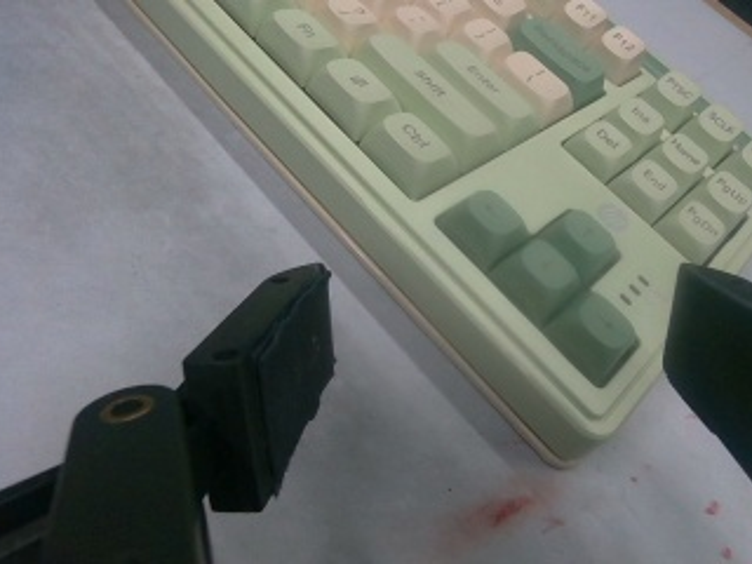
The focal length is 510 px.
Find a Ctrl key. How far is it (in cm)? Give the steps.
Position in the image: (403, 146)
Endpoints: (380, 122), (440, 185)
Size in the image = √((440 - 380)² + (185 - 122)²) = 87 px
Physical size ≈ 2.2 cm
Distance = focal length · physical size / size in the image = 510 · 2.2 / 87 = 12.9 cm
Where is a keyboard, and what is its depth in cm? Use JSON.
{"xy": [518, 160], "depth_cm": 14.9}
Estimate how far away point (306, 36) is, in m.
0.140
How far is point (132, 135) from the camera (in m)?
0.137
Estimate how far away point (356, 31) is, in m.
0.149
